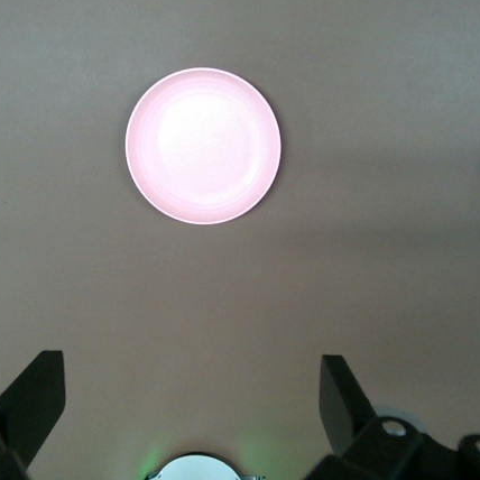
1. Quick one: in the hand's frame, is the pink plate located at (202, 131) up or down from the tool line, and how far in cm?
13.5 cm up
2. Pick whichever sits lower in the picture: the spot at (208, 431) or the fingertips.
the spot at (208, 431)
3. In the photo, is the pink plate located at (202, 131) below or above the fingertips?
above
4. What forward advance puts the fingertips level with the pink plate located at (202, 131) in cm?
approximately 41.0 cm
